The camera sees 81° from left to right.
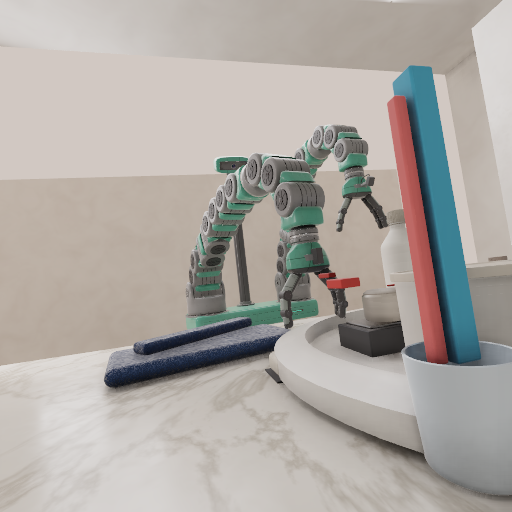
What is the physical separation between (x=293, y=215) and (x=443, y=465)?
449 mm

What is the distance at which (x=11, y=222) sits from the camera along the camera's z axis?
3957 millimetres

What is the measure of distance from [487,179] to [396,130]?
2919mm

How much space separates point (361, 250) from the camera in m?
5.107

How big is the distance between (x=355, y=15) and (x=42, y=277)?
14.666ft

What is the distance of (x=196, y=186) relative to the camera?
457.3 cm

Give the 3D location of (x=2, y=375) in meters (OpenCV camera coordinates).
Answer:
(-0.540, 0.255, 0.632)

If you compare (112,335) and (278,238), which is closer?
(112,335)

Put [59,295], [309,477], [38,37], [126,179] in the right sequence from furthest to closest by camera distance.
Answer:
1. [126,179]
2. [59,295]
3. [38,37]
4. [309,477]

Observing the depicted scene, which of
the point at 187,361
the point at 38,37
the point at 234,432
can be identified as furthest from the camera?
the point at 38,37

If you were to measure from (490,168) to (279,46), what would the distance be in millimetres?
1933

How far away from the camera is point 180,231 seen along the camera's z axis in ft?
14.589

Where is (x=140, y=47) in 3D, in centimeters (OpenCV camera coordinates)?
(-79.3, -143.1, 203.5)

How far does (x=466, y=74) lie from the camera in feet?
8.301

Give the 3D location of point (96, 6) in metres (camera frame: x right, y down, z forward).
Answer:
(-0.922, -1.442, 1.714)

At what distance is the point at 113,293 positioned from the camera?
4150 mm

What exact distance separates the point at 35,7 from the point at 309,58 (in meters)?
1.793

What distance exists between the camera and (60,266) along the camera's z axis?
403.5cm

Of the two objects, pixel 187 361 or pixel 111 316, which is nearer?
pixel 187 361

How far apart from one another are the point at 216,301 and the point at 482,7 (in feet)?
8.781

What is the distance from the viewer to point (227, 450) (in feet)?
0.824

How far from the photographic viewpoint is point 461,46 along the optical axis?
2383mm

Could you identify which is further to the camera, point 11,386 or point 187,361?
point 11,386
